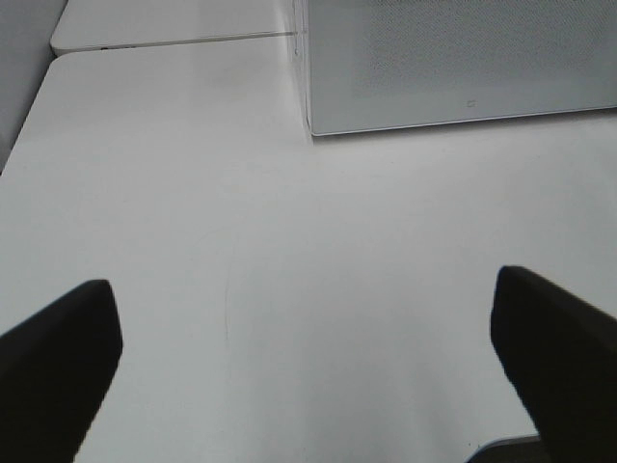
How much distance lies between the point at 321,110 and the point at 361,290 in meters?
0.193

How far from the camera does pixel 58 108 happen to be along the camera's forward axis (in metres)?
0.596

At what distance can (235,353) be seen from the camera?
0.375 metres

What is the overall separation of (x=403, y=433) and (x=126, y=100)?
1.615 ft

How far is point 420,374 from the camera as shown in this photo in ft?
1.176

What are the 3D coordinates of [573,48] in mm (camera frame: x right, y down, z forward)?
(258, -157, 466)

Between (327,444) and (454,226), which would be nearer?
(327,444)

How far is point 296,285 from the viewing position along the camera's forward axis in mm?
413

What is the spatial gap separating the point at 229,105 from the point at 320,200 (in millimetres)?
193

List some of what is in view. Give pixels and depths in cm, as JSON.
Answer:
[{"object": "microwave", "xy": [453, 58], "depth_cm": 46.2}]

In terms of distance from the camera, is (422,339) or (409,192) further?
(409,192)

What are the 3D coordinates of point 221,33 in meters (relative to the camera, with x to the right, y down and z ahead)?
(-0.124, -0.257, 0.694)

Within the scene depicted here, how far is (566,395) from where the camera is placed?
0.092 m

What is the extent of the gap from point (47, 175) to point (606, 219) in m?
0.564

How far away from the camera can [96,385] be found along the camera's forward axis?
0.111 m

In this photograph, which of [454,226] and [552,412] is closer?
[552,412]

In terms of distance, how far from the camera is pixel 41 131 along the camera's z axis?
56.7cm

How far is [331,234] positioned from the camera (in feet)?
1.467
